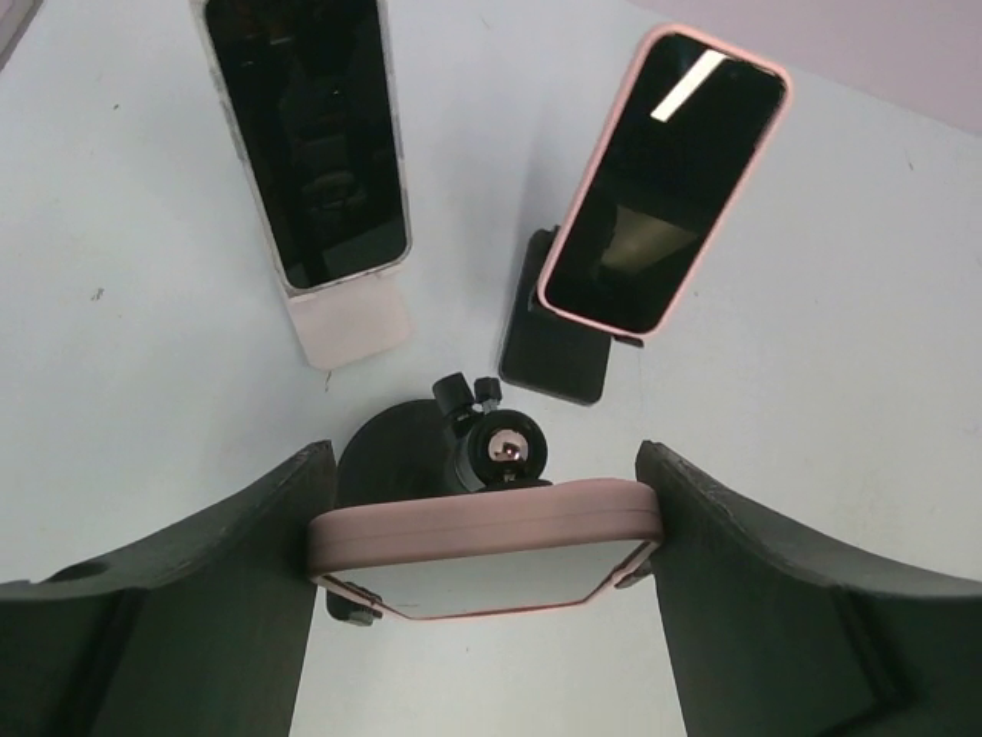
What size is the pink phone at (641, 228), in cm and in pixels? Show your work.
Real span ~ 15.0 cm
Edges: (596, 327), (726, 45)
Span in the image = sqrt((726 - 596)**2 + (327 - 45)**2) = 311 px
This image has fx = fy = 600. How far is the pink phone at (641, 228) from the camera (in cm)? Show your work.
Depth = focal length * real span / span in the image = 600 * 15.0 / 311 = 28.9 cm
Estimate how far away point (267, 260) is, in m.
0.376
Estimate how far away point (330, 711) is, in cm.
31.5
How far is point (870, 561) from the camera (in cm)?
7.6
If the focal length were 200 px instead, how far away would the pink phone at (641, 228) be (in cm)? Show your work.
Depth = focal length * real span / span in the image = 200 * 15.0 / 311 = 9.6 cm
